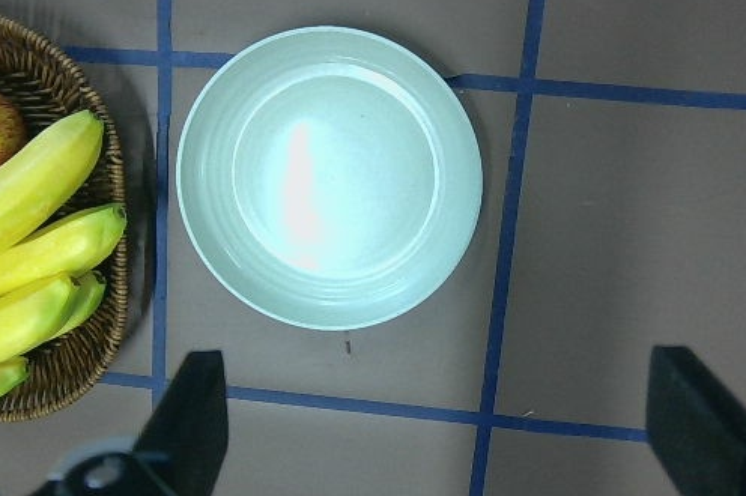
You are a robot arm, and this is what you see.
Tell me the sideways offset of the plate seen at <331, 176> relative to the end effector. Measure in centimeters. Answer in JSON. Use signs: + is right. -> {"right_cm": -5}
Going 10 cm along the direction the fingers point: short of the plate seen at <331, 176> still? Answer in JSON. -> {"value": true}
